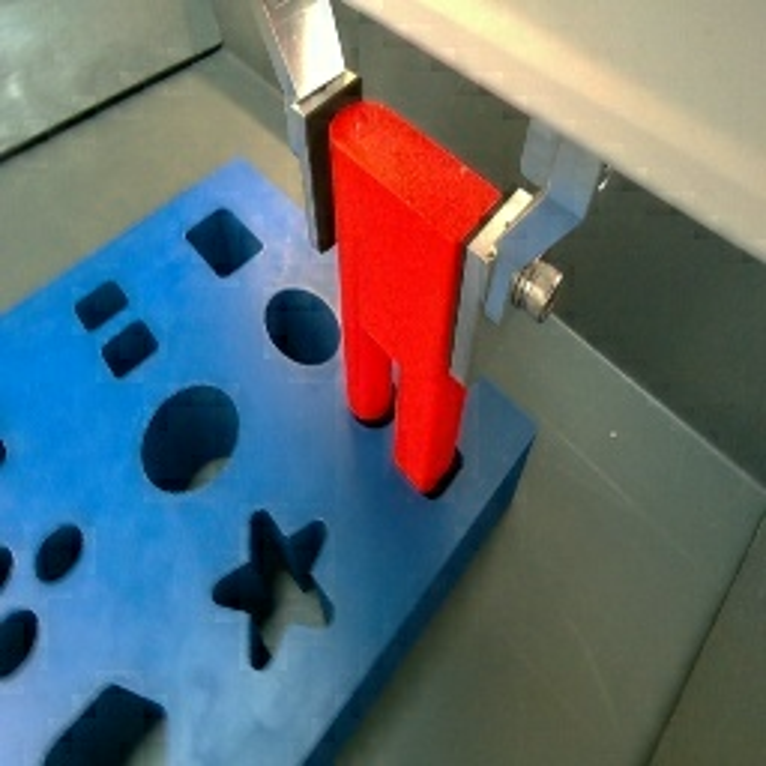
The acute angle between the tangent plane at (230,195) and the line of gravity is 90 deg.
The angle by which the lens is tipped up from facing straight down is 37 deg.
